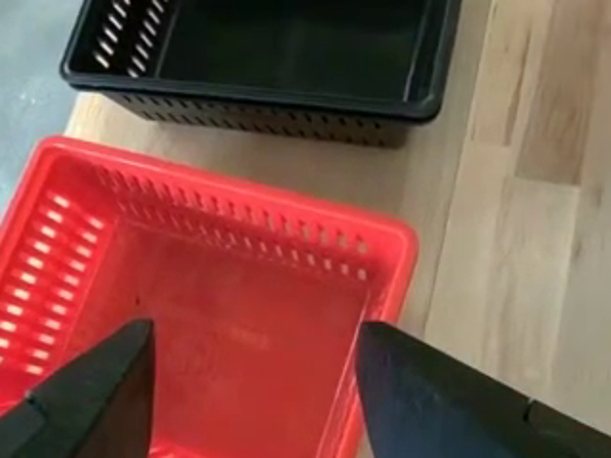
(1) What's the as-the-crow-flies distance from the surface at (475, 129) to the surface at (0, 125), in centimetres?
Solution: 132.9 cm.
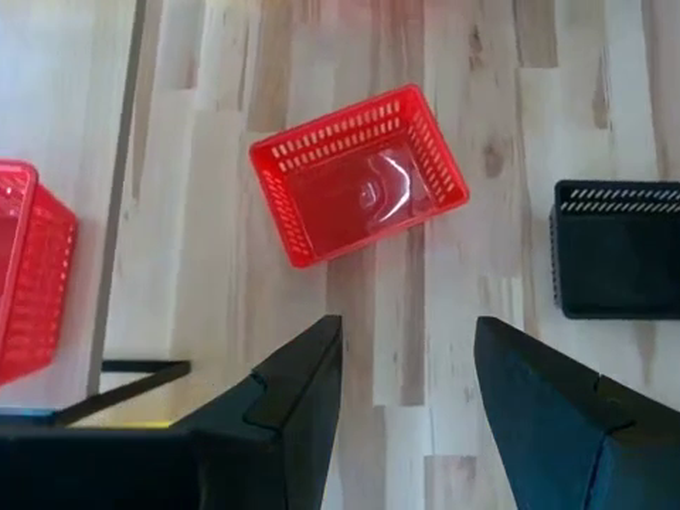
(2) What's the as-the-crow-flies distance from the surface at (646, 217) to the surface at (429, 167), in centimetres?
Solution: 20.8 cm.
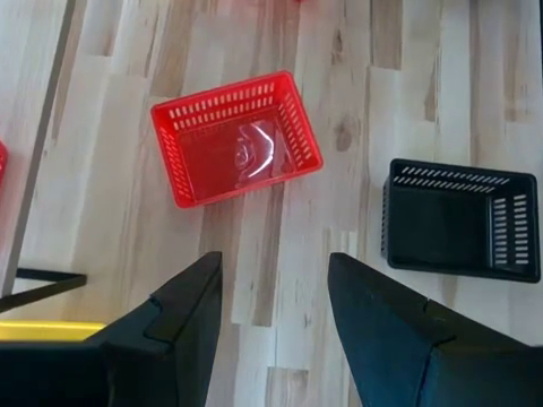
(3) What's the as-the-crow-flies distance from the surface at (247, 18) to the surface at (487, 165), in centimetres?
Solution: 34.8 cm.
